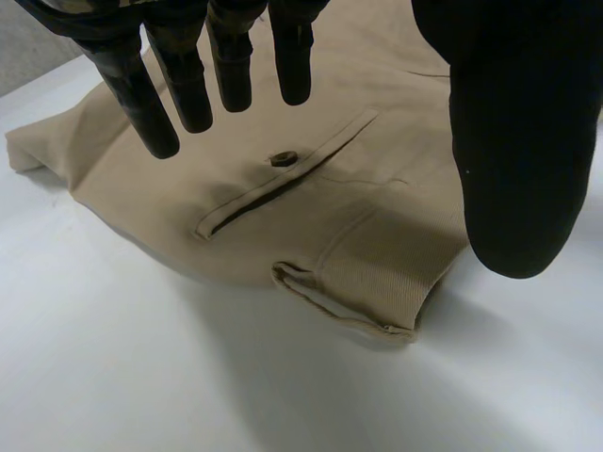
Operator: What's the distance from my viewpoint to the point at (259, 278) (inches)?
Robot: 11
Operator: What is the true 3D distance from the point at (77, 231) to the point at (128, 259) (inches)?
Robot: 3
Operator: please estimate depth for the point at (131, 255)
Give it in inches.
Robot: 13
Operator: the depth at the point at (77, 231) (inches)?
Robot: 14
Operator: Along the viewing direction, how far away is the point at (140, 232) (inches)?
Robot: 13
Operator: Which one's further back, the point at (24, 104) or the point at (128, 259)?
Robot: point at (24, 104)
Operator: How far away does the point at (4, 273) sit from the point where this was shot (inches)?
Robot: 14
